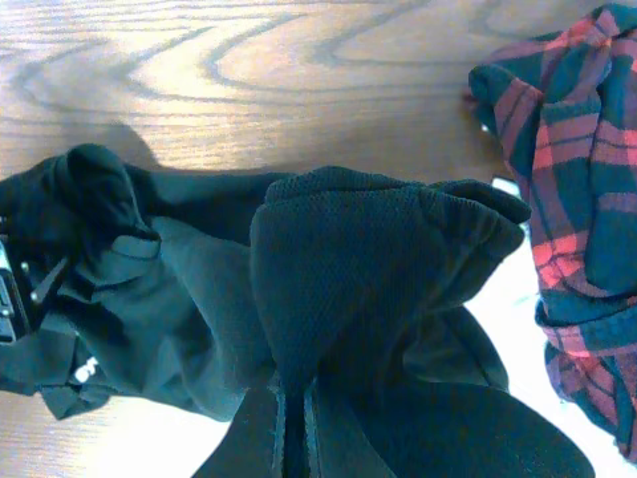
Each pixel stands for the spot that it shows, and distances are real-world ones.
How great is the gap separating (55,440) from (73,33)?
38.8cm

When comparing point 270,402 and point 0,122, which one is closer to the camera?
point 270,402

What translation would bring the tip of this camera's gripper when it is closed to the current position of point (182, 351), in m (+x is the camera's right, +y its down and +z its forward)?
(-0.097, 0.050, 0.224)

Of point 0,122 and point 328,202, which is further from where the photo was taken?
point 0,122

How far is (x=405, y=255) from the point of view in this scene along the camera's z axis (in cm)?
10.1

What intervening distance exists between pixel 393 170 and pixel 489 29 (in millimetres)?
146

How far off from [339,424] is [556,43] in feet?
1.134

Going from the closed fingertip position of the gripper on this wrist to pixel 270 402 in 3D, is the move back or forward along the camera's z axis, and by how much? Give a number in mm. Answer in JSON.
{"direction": "back", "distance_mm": 23}

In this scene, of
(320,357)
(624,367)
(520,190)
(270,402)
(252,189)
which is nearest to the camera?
(270,402)

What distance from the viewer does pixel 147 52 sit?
0.403 metres

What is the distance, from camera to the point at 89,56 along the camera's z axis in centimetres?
41.0

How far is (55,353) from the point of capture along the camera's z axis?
1.113ft

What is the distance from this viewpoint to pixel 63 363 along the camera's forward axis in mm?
339

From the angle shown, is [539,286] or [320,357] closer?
[320,357]

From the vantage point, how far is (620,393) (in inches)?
10.94

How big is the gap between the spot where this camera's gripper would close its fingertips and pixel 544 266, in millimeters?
245

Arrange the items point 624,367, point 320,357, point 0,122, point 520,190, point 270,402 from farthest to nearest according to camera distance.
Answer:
point 0,122 → point 520,190 → point 624,367 → point 320,357 → point 270,402

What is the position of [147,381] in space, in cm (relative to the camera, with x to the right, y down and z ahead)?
(-13.4, 11.2, 33.0)

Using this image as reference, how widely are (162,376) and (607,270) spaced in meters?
0.315

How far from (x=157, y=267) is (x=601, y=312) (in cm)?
31.3

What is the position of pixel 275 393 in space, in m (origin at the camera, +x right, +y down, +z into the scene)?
(-0.008, 0.027, 0.076)

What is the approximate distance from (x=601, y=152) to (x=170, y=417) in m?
0.381

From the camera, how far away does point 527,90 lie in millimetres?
309

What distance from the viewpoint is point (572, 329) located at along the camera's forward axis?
275mm

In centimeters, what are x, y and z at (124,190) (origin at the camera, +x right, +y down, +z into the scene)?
(-16.3, -4.1, 35.1)

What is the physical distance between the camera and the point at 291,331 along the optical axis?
0.304 ft

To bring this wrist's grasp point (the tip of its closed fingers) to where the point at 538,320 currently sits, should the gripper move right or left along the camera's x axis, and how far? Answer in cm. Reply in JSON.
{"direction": "right", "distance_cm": 15.2}
